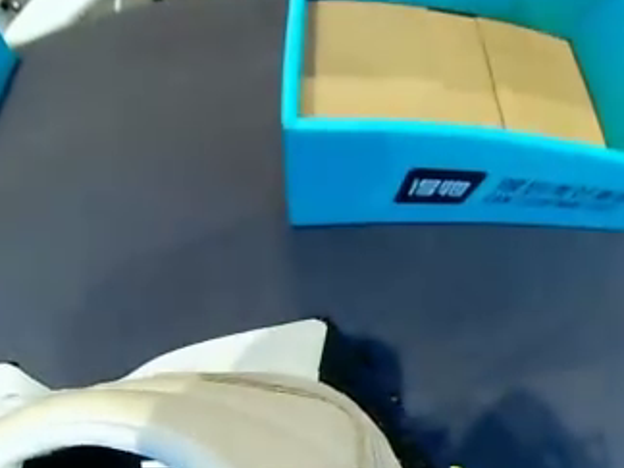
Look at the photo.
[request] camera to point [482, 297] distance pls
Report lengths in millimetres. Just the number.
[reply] 322
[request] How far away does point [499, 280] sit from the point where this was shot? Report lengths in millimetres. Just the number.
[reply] 328
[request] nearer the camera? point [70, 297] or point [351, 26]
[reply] point [70, 297]
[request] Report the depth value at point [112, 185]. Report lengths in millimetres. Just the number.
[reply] 355
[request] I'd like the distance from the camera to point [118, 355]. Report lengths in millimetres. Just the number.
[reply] 302
